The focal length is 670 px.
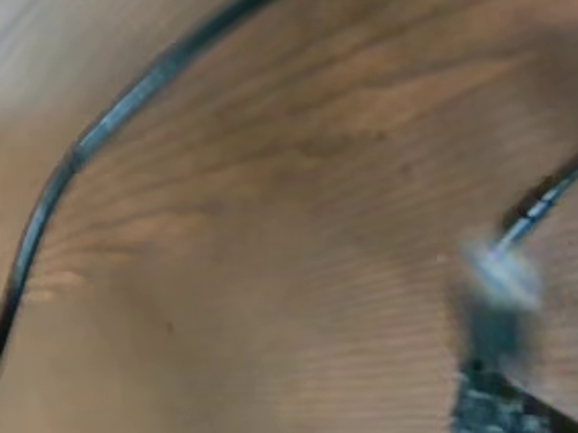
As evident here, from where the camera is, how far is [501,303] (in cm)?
23.9

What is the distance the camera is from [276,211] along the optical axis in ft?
1.015

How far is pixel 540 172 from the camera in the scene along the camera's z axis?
22.3 cm

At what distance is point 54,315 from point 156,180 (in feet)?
0.657

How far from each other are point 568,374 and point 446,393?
0.154 ft

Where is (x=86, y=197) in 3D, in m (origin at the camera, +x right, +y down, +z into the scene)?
(-0.139, -0.013, 0.440)

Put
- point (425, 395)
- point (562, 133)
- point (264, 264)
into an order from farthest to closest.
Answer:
point (264, 264)
point (425, 395)
point (562, 133)

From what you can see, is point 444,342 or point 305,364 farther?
point 305,364

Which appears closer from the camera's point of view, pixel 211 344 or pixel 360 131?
pixel 360 131

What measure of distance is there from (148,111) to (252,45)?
0.095 metres

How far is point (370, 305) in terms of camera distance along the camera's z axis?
28.0cm

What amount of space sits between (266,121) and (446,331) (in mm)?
120

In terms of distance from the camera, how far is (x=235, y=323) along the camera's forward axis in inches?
13.57

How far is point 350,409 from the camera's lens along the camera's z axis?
29.6 centimetres

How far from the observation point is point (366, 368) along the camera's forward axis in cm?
28.6

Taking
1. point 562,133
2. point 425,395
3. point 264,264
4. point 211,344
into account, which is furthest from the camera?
point 211,344

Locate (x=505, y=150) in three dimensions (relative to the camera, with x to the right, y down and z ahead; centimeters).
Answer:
(6.8, -2.2, 23.0)

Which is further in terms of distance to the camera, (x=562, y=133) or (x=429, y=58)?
(x=429, y=58)

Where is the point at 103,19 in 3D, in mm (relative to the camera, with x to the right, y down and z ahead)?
(-114, -122, 394)

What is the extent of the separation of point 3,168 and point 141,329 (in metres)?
0.235

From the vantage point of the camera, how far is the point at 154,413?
41.8cm

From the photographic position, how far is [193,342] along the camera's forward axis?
1.230 feet

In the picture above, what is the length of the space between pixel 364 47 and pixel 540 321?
0.378 ft
